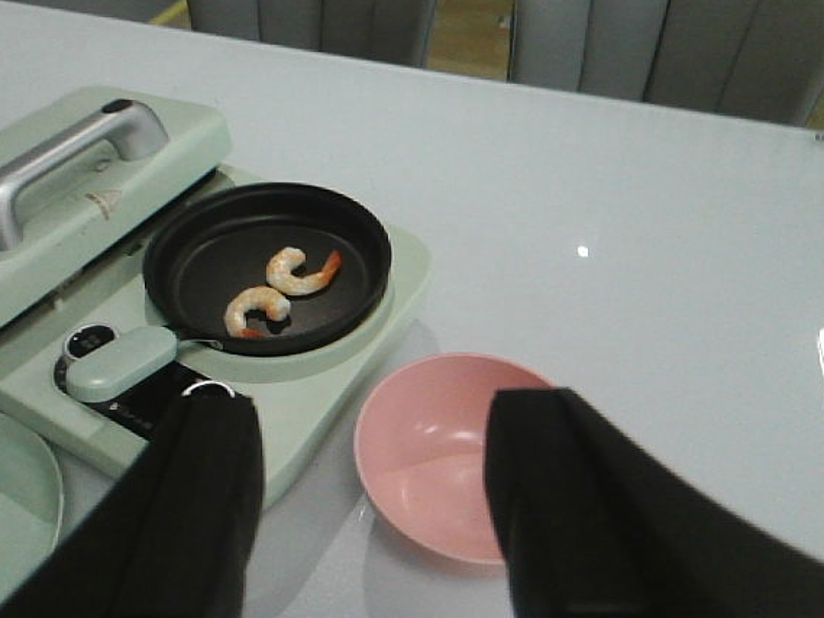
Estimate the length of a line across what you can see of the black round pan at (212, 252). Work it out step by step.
Actual size ≈ 15.9 cm
Opposite edges: (144, 269), (388, 269)
Size in the image = 388 - 144 = 244 px
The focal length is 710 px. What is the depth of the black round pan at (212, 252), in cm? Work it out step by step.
Depth = focal length * actual size / size in the image = 710 * 15.9 / 244 = 46.3 cm
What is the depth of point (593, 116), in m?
0.786
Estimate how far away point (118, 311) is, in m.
0.457
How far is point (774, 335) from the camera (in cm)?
53.1
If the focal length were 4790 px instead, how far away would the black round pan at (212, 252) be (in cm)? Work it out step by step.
Depth = focal length * actual size / size in the image = 4790 * 15.9 / 244 = 312.1 cm
